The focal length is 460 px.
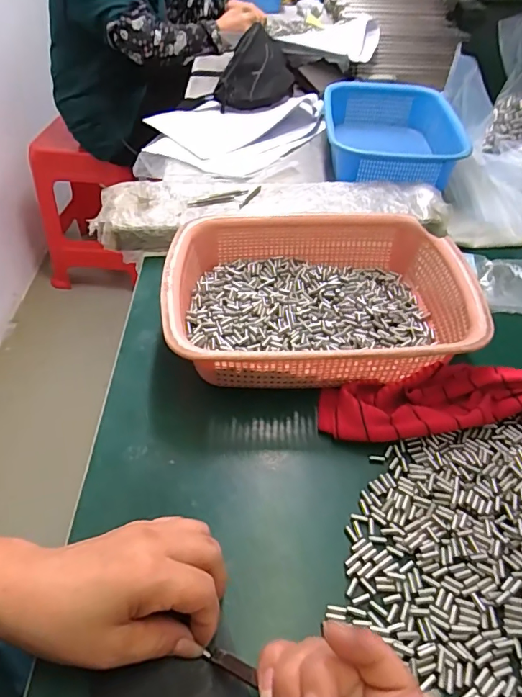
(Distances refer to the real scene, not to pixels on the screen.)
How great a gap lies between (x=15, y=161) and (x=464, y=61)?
125.2 centimetres

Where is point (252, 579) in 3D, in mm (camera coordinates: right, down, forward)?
(-6, 165, 332)

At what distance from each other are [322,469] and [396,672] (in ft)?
0.623

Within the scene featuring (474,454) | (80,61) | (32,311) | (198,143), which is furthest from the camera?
(32,311)

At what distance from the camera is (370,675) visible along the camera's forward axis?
0.215 metres

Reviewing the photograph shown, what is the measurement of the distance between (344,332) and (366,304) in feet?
0.163

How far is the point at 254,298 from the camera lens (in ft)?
1.617

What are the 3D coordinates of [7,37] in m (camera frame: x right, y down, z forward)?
(-0.592, -0.726, 1.083)

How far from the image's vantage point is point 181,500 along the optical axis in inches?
14.62

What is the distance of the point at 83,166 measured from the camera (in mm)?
1337

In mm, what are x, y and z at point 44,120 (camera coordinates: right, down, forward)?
(-649, -681, 1388)

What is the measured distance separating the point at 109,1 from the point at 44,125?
0.474 meters

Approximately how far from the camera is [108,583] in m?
0.259

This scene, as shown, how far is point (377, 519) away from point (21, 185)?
1541 mm

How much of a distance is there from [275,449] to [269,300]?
0.518 ft

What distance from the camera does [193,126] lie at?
3.039ft

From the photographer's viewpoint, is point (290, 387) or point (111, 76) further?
point (111, 76)

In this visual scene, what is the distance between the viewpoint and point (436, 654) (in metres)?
0.299

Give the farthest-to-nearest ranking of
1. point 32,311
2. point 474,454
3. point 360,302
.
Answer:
point 32,311 → point 360,302 → point 474,454

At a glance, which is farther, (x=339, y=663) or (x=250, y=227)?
(x=250, y=227)

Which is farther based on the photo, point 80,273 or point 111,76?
point 80,273

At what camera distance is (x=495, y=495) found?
371 millimetres

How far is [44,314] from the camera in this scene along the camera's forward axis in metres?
1.638
